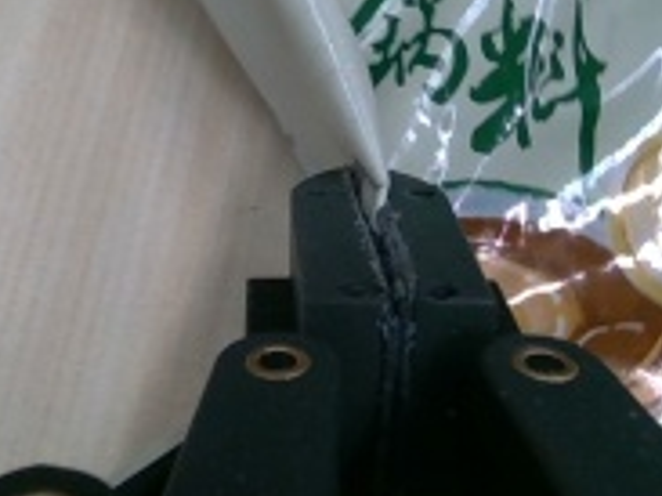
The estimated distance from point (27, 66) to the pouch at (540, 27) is 9 cm.
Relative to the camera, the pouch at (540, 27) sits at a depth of 13 cm.
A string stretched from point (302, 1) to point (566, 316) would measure 5 cm.
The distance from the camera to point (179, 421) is 11 cm.
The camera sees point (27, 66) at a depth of 13 cm.
